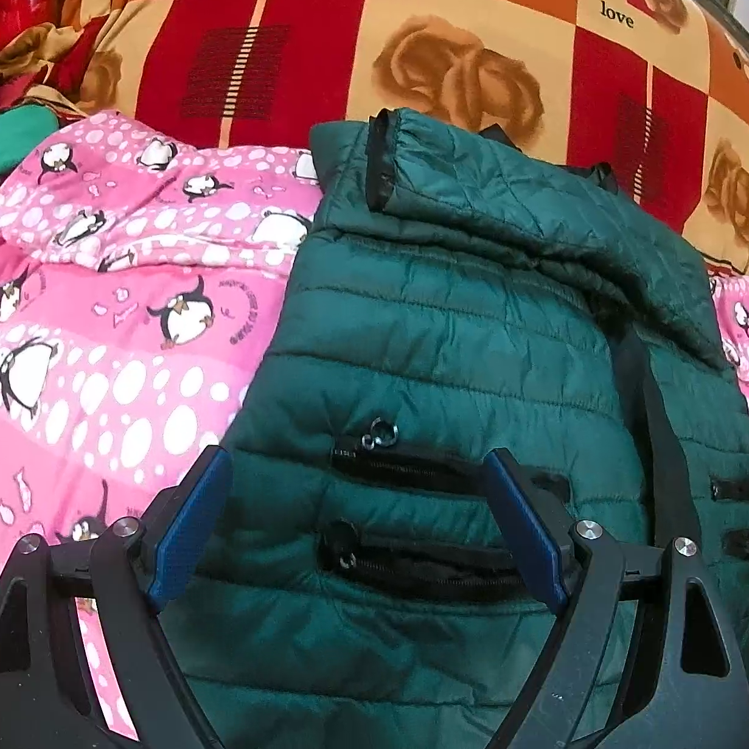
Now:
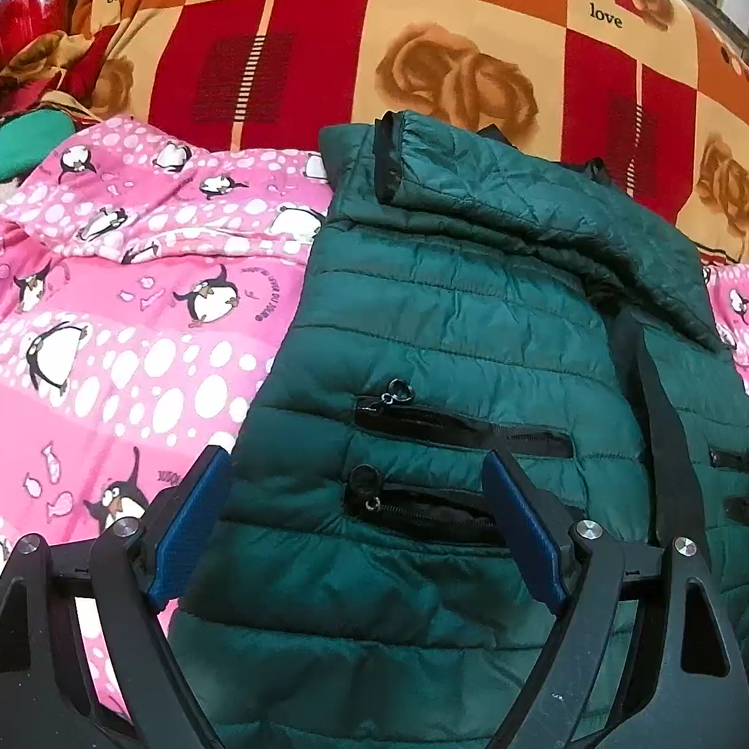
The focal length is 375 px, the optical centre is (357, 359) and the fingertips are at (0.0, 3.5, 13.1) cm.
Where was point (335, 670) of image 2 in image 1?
[306, 724]
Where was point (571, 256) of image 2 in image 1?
[575, 270]
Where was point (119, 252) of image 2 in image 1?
[95, 260]
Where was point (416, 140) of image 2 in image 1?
[412, 141]
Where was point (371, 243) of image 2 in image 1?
[359, 256]
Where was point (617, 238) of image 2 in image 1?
[626, 253]
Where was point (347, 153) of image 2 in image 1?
[338, 153]
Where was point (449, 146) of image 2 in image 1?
[448, 148]
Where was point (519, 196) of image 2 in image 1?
[524, 205]
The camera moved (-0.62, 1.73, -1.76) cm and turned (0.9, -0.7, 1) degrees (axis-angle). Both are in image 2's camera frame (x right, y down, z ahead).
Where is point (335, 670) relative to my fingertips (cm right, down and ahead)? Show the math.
Match in image 1: (306, 724)
Lens distortion: too large to triangulate
Estimated depth ≈ 9.5 cm
Right of the camera ≈ -0.8 cm
Down from the camera ≈ 10.5 cm
Offset = (right, down, depth) - fingertips = (-0.8, 10.5, 9.5) - (0.0, 3.5, 13.1) = (-0.8, 7.0, -3.6) cm
Would closing now pinch that exact spot? no
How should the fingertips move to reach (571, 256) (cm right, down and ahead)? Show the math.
Match in image 1: (575, 270)
Lens distortion: too large to triangulate
Estimated depth ≈ 24.5 cm
Right of the camera ≈ 16.3 cm
Down from the camera ≈ -7.9 cm
Offset = (right, down, depth) - fingertips = (16.3, -7.9, 24.5) - (0.0, 3.5, 13.1) = (16.3, -11.4, 11.4) cm
Would closing now pinch that exact spot? no
